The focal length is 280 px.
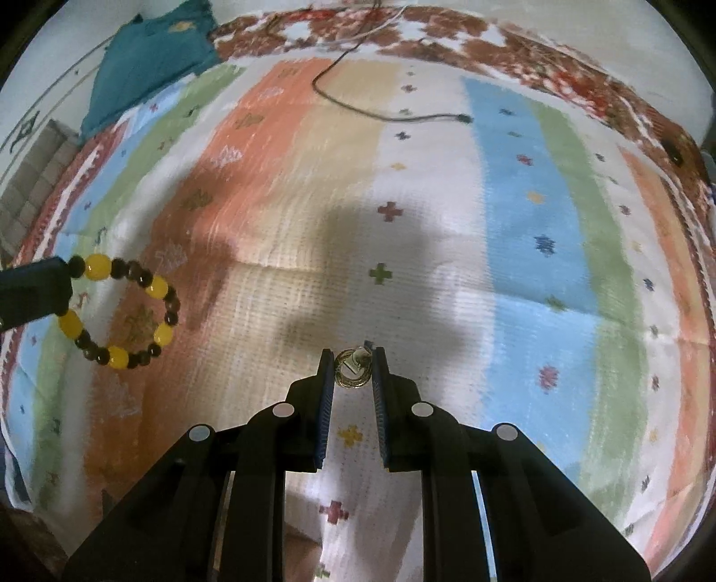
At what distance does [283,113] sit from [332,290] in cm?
24.3

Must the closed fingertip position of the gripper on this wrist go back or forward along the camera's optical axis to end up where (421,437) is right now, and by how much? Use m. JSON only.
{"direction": "back", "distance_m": 0.059}

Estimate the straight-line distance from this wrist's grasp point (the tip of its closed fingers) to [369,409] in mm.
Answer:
51

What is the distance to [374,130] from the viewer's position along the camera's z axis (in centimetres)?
25.9

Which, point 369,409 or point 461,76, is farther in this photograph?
point 461,76

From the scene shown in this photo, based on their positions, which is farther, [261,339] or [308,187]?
[308,187]

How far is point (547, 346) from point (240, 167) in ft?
1.06

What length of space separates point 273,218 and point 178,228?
0.328ft

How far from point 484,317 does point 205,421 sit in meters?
0.21

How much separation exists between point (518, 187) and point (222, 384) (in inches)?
12.23

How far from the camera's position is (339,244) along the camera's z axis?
0.20 meters

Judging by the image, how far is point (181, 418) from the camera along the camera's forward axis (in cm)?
15.8

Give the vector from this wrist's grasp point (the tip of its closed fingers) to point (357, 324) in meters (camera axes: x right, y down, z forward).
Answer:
(-0.001, -0.015, 0.055)

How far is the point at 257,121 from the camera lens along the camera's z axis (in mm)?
273

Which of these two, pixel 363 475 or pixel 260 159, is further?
pixel 260 159

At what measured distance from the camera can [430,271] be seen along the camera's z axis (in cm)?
19.2

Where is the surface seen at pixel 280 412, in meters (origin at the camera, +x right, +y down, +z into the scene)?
(-0.023, 0.036, 0.076)

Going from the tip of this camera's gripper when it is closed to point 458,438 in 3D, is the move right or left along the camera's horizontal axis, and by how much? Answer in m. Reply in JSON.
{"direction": "right", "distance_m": 0.026}

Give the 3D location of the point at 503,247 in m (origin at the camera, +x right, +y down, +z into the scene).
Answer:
(0.119, -0.037, 0.200)

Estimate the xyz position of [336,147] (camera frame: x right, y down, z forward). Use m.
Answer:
(-0.021, -0.146, 0.249)

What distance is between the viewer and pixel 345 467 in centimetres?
14.9

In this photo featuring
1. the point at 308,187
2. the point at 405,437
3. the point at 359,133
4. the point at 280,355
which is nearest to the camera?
the point at 405,437

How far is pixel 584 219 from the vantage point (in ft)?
0.70

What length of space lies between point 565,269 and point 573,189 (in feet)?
0.42

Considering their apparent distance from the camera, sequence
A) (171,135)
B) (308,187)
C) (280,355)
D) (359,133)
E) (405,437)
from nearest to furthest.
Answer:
(405,437) → (280,355) → (308,187) → (359,133) → (171,135)

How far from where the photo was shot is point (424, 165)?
0.24 m

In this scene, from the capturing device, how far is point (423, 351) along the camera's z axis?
6.85 inches
